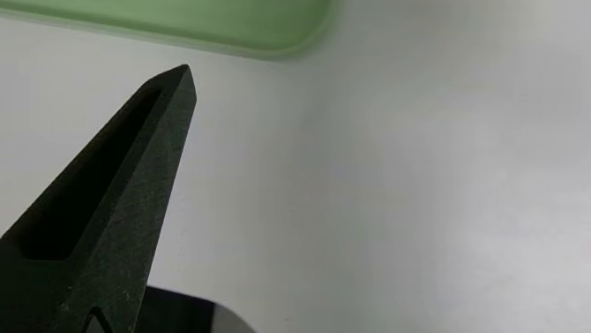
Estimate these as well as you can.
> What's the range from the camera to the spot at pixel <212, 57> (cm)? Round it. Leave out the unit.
32
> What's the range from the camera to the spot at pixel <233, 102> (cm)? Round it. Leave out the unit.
32
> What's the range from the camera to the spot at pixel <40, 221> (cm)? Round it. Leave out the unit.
9
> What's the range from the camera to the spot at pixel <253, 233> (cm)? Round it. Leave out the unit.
33
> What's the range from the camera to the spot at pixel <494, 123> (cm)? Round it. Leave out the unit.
29
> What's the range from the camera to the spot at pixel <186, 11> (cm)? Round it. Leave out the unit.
32
